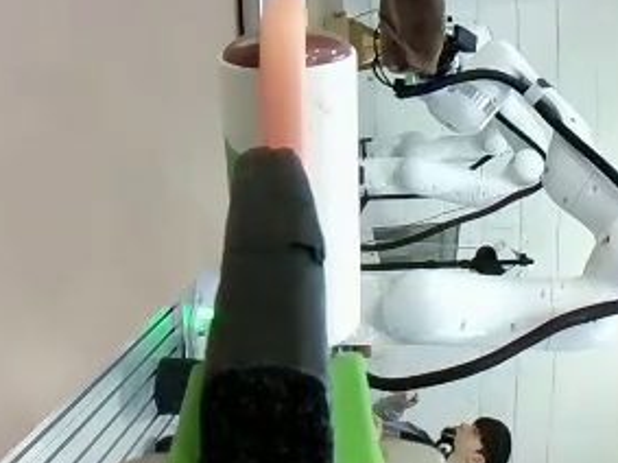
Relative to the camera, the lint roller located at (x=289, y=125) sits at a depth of 7.9 in.
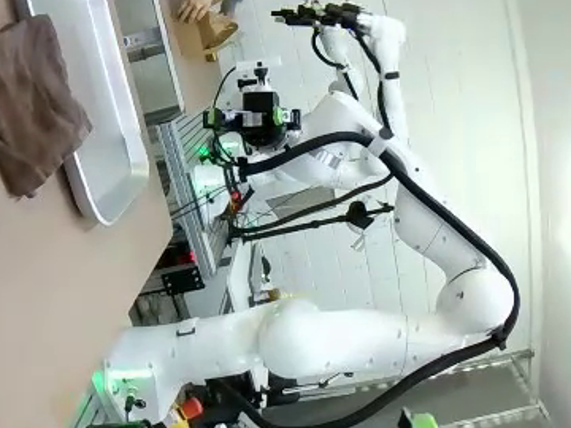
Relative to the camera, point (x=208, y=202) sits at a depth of 84.8 in.
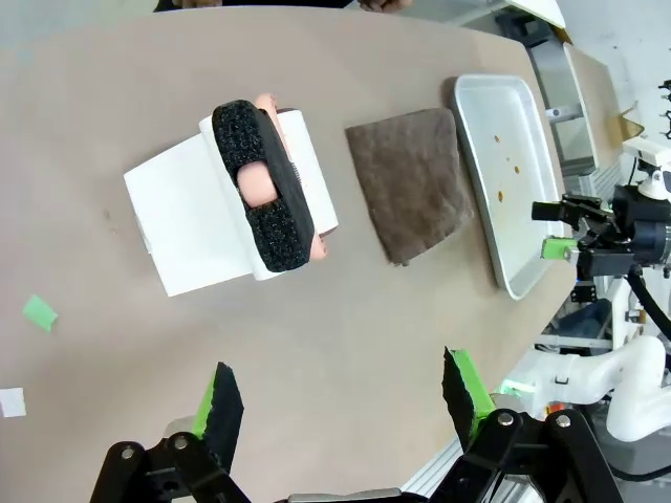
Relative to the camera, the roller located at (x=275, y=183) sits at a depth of 6.5 in.
